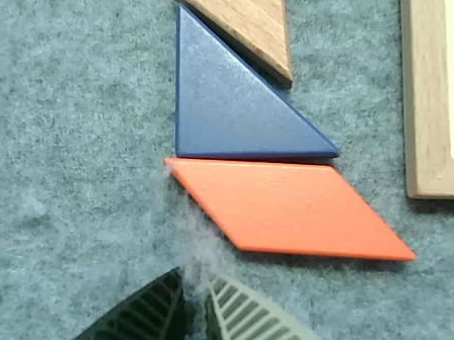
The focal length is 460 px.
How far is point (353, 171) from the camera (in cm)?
13.5
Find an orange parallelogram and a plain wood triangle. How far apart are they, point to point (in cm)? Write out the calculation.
Orange parallelogram: pixel (279, 208), depth ≈ 12.5 cm
Plain wood triangle: pixel (242, 7), depth ≈ 13.3 cm
Offset in the image plane ≈ 5.9 cm
Depth offset = 13.3 − 12.5 = 0.8 cm
Total distance = √(offset in the image plane² + depth offset²) = √(5.9² + 0.8²) = 6.0 cm
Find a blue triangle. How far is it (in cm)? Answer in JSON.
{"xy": [231, 115], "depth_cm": 13.0}
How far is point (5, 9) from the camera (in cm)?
14.7
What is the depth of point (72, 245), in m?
0.137
